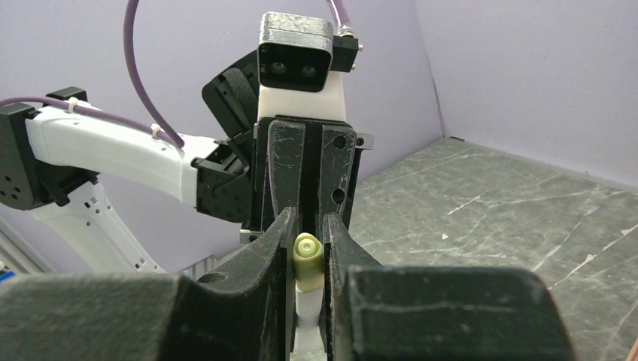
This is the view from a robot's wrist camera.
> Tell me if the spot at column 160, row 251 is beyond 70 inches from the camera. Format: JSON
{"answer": false}
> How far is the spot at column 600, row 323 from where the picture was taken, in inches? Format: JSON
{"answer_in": 14.5}
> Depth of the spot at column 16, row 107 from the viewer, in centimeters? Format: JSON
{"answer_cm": 31.3}
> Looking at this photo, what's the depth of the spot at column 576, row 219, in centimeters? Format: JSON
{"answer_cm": 49.8}
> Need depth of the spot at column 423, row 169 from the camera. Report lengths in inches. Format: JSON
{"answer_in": 31.2}
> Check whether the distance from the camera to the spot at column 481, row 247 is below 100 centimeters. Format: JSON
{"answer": true}
